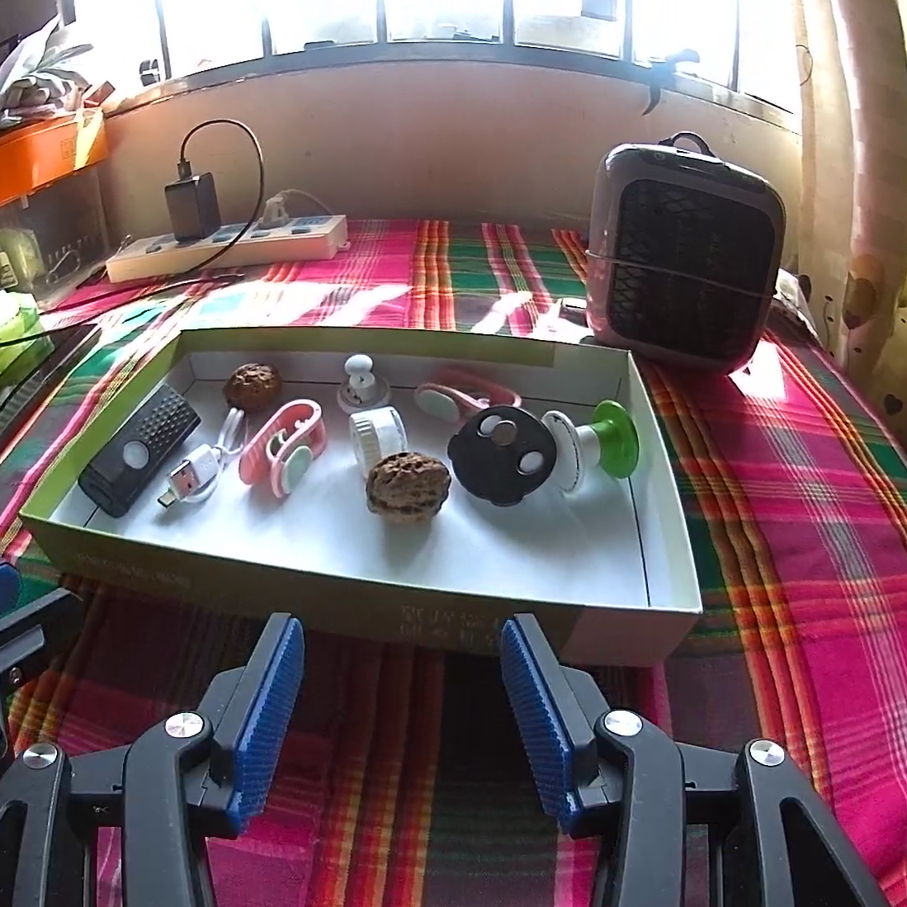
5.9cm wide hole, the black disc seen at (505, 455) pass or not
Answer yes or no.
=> yes
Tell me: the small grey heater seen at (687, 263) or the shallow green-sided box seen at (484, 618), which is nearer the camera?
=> That's the shallow green-sided box.
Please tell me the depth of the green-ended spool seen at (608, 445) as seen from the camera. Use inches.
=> That's 7.6in.
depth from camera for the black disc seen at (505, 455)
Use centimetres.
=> I'd say 19.3cm.
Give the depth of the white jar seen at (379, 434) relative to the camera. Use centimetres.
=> Close to 19.9cm.
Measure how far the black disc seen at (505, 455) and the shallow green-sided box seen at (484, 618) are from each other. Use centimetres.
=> About 7.6cm apart.
